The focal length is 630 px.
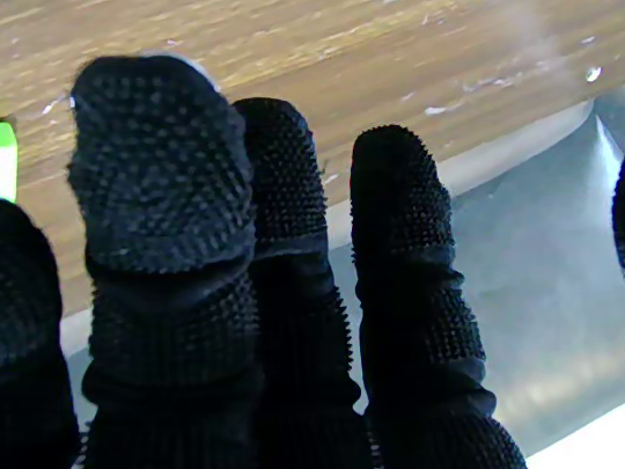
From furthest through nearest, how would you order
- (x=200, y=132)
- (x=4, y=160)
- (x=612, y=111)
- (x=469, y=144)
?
(x=612, y=111), (x=469, y=144), (x=4, y=160), (x=200, y=132)

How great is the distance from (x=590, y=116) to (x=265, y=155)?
502 mm

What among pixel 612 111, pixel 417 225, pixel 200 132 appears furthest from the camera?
pixel 612 111

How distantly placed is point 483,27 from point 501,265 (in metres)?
0.265

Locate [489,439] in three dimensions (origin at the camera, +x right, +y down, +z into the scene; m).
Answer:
(0.028, 0.033, 0.108)

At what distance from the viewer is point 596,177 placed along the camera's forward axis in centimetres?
52.1

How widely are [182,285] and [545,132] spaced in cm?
50.7

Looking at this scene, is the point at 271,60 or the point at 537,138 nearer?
the point at 271,60

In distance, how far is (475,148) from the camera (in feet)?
1.637

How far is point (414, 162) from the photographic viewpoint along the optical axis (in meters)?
0.119

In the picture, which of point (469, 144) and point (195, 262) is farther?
point (469, 144)

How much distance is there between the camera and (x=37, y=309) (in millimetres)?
70

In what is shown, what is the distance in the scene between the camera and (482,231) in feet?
1.655

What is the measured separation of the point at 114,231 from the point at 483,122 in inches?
15.59

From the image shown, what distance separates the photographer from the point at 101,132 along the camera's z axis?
2.26 inches

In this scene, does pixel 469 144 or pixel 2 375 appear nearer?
pixel 2 375

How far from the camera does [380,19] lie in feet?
0.692

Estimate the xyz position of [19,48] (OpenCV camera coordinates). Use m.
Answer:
(-0.067, -0.043, 0.138)

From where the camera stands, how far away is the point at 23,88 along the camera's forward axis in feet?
0.506

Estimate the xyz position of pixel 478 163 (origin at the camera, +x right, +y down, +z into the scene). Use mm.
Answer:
(130, -57, 512)

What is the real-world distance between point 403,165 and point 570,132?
0.460m

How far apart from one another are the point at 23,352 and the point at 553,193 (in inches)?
19.51

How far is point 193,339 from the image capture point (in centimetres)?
6.9
